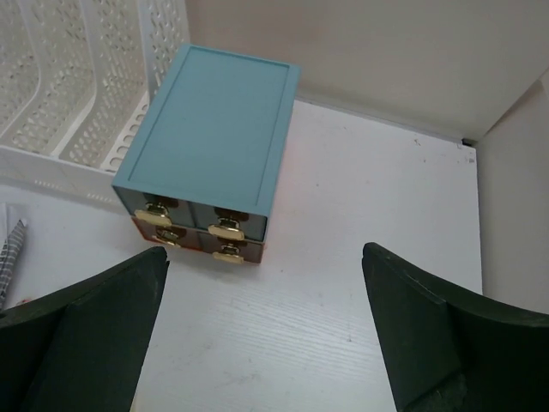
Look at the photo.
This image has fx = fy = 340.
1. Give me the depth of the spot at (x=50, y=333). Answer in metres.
Maybe 0.07m.
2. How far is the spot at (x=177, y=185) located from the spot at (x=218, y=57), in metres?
~0.20m
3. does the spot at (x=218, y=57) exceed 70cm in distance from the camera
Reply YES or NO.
NO
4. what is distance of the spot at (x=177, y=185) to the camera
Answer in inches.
Somewhere near 14in.
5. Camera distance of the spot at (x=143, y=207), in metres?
Roughly 0.37m from the viewpoint.
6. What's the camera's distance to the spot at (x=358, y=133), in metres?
0.60m or so.
